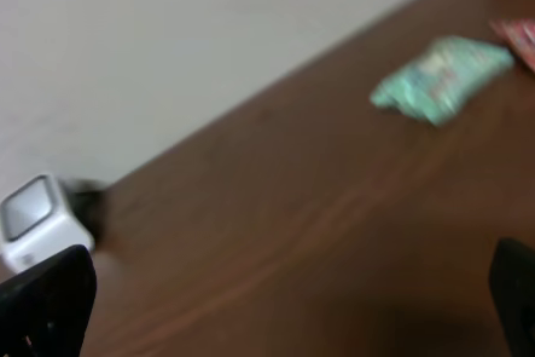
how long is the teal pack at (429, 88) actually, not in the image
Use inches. It's 4.8 inches long.
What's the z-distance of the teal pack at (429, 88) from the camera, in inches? I'd say 15.5 inches.
